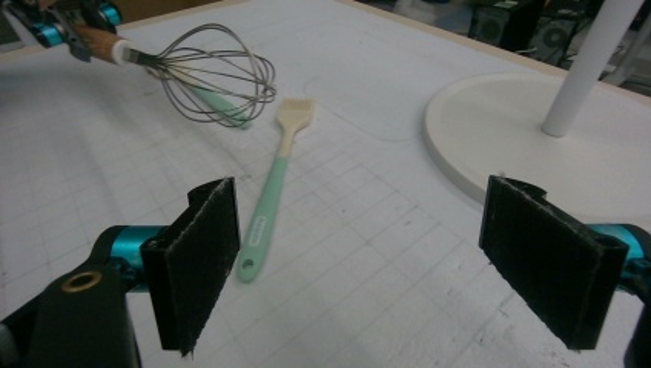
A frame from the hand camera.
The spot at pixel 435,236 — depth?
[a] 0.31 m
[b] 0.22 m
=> [b] 0.22 m
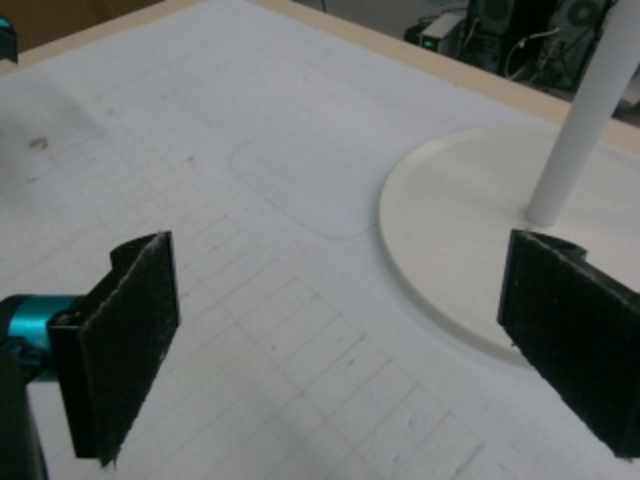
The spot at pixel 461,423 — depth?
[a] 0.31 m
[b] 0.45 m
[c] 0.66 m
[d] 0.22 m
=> [d] 0.22 m
